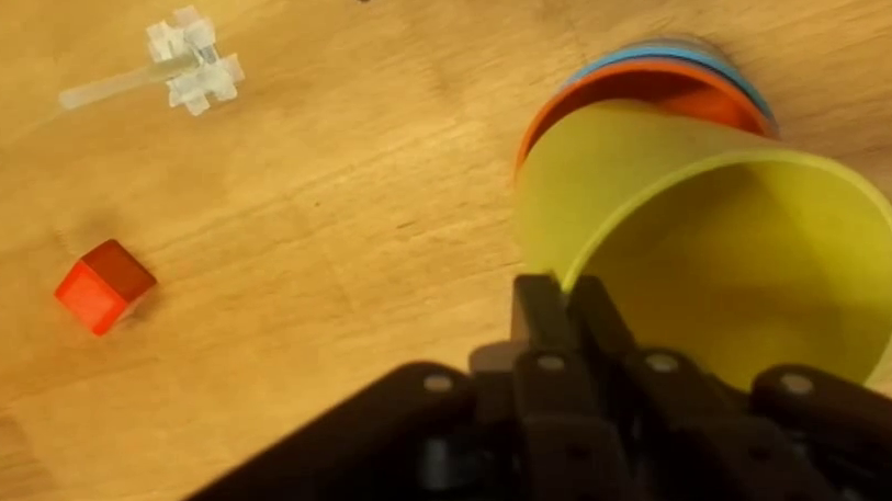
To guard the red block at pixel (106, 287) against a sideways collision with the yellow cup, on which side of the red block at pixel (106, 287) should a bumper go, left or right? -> right
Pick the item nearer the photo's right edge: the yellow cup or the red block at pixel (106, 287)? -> the yellow cup
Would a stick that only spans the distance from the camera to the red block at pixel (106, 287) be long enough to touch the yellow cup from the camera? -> yes
